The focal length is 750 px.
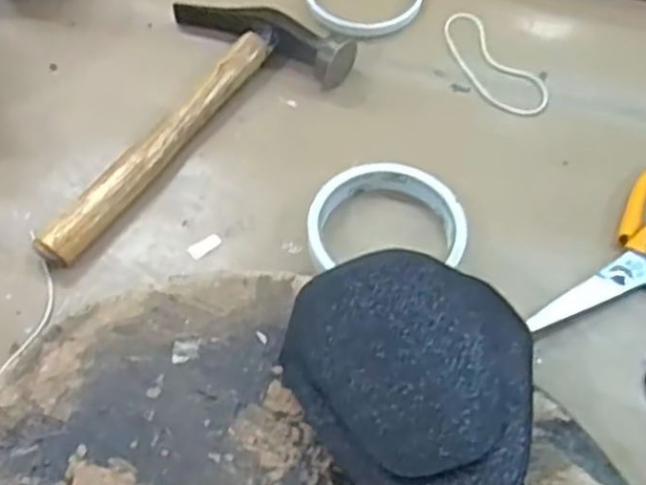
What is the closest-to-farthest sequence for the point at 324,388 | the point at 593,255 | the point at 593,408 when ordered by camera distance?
1. the point at 324,388
2. the point at 593,408
3. the point at 593,255

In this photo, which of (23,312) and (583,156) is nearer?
(23,312)

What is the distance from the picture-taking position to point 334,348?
35.7 centimetres

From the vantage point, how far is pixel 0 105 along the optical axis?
497 mm

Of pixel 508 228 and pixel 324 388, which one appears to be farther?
pixel 508 228

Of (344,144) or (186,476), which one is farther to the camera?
(344,144)

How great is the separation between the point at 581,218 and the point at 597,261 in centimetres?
3.1

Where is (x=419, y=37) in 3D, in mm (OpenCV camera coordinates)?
(65, -140, 522)

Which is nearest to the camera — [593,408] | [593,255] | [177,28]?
[593,408]

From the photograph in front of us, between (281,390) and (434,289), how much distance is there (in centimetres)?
9.4

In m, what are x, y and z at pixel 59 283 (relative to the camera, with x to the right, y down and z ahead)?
(-0.155, 0.024, 0.428)

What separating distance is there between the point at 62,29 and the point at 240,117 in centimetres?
15.5

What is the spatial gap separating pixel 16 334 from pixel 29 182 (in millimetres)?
108

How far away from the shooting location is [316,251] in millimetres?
429

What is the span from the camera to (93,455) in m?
0.359

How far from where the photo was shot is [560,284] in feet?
1.394

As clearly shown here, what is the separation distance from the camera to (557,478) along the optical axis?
0.360m

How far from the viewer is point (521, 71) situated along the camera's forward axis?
0.507m

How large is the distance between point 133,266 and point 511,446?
236mm

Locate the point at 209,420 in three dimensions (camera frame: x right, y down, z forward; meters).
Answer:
(-0.057, 0.090, 0.371)

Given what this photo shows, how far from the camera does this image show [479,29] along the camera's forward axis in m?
0.521

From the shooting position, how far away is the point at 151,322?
1.312 feet

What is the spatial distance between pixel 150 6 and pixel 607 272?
0.366 m
